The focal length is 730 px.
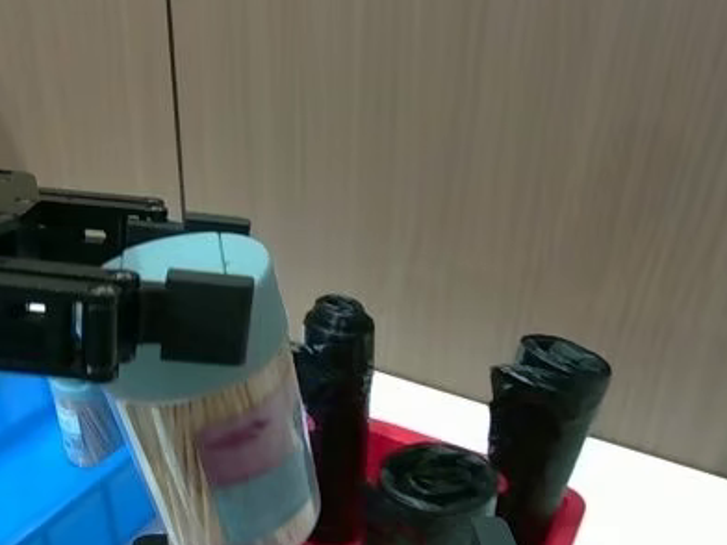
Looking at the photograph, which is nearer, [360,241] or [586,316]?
[586,316]

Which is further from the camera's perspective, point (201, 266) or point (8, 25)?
point (8, 25)

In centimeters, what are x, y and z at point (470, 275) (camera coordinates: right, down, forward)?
(8.3, 0.3, 58.5)

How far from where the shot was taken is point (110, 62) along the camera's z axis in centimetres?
66.7

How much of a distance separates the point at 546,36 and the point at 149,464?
0.417m

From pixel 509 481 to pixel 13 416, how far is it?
0.379m

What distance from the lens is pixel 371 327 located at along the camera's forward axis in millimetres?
404

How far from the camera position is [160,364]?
159 millimetres

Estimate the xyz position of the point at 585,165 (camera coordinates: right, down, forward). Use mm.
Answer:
(150, -72, 517)

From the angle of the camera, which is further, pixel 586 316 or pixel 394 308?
pixel 394 308

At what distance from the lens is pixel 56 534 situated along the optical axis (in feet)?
1.244

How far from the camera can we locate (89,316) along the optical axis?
129mm

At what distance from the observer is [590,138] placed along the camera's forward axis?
0.508m

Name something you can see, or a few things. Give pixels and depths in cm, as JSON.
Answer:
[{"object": "tub", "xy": [225, 430], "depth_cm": 17.0}]

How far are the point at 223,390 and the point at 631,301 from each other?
0.432 meters

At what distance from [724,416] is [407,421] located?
23.0cm

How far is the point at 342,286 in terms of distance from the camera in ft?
2.110

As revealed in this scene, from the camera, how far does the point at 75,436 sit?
1.610 ft
